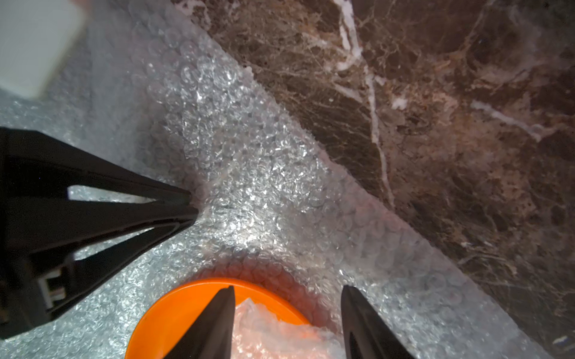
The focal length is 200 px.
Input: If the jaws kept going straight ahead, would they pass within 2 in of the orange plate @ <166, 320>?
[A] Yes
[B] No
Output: [B]
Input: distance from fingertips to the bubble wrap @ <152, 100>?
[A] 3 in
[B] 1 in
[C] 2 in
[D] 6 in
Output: [D]
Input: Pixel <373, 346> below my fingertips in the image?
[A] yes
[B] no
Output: [A]
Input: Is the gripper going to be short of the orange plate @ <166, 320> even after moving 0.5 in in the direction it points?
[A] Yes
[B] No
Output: [A]
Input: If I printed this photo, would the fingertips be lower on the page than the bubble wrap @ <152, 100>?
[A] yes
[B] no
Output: [A]
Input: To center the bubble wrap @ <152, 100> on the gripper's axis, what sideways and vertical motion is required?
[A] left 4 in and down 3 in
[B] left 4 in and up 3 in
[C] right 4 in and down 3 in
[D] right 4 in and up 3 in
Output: [B]
